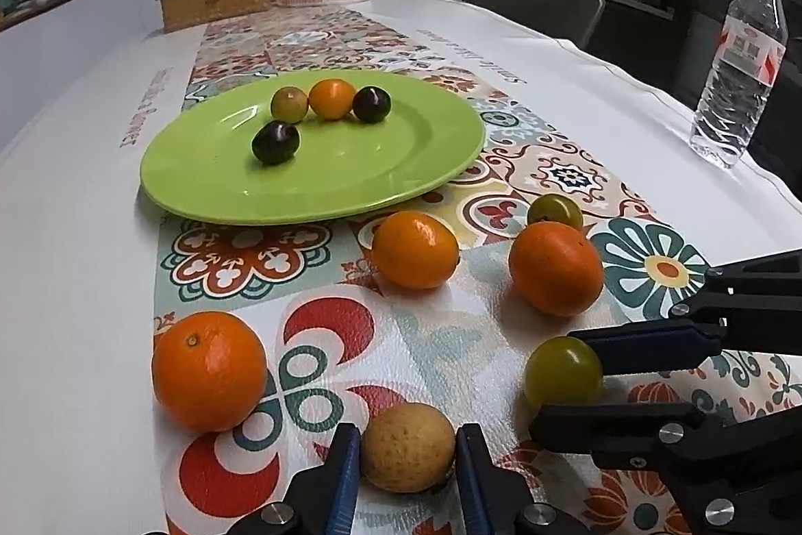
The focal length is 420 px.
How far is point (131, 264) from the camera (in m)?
0.18
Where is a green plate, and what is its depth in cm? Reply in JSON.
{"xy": [201, 170], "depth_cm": 21.5}
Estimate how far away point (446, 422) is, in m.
0.12
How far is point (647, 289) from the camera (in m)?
0.18
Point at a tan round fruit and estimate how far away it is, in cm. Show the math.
Location: (406, 455)
Edge pixels: (361, 448), (453, 448)
Span in pixels = 453 - 361 = 92 px
Actual span ≈ 2.5 cm
Distance from the camera = focal length * actual span / span in pixels = 420 * 2.5 / 92 = 11.4 cm
